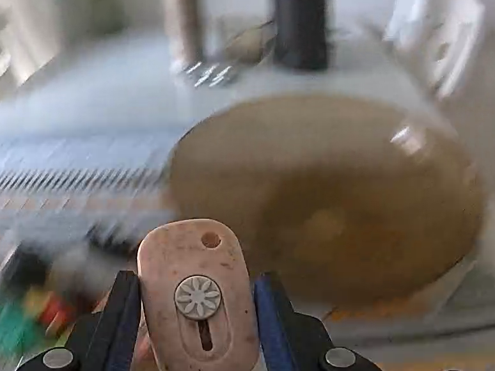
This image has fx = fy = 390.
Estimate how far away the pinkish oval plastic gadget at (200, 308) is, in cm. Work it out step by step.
Physical size: about 3.2 cm
Edges: (145, 316), (253, 301)
Apparent size = sqrt((253 - 145)^2 + (316 - 301)^2) = 109 px
Distance = focal length * physical size / apparent size = 390 * 3.2 / 109 = 11.4 cm
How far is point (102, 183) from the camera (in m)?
0.435
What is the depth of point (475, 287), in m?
0.256
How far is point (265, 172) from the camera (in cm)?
38.9
